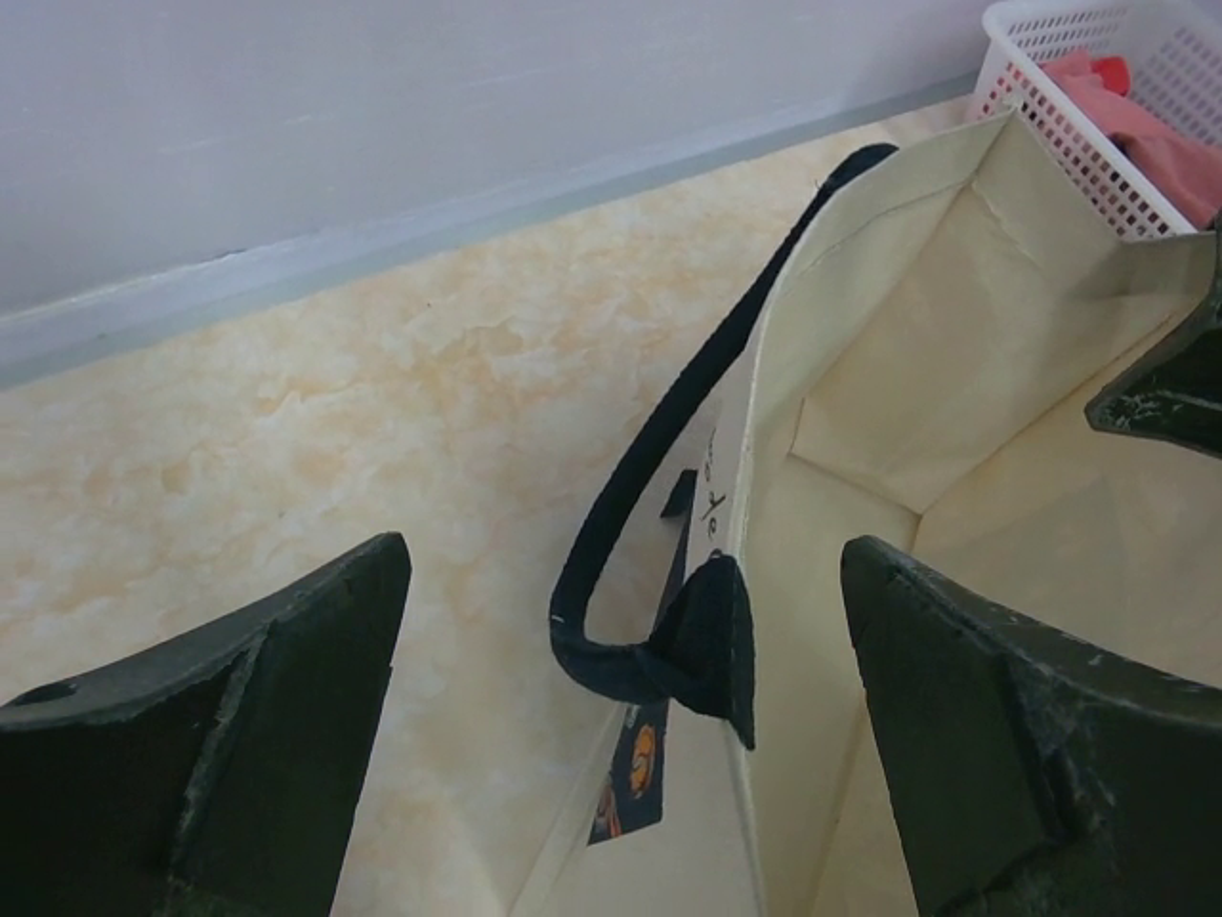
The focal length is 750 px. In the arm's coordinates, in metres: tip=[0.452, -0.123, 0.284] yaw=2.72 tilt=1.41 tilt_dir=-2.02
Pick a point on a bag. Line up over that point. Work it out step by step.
Bag: pixel (951, 300)
Where the gripper would land: (555, 762)
Offset right in the image ≈ 0.156 m
Offset up in the image ≈ 0.165 m
Image right, in the arm's axes = (cos(yaw), sin(yaw)) = (cos(2.72), sin(2.72)) = (-0.912, 0.409)
Image up, in the arm's axes = (-sin(yaw), cos(yaw)) = (-0.409, -0.912)
Move = offset right × image right + offset up × image up = 0.156 × (-0.912, 0.409) + 0.165 × (-0.409, -0.912) = (-0.210, -0.087) m
Goal = tip + move = (0.452, -0.123) + (-0.210, -0.087) = (0.242, -0.210) m
Length of the move = √((-0.210)² + (-0.087)²) = 0.227 m
Already lined up (within 0.02 m)? 0.227 ≥ 0.02, so no
